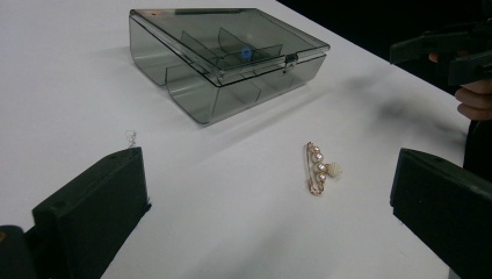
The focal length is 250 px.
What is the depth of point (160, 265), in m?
0.133
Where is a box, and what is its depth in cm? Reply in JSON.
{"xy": [212, 70], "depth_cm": 18.6}
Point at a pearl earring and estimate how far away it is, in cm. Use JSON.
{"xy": [323, 170], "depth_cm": 21.4}
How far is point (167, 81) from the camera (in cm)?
22.6
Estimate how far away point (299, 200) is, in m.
0.191
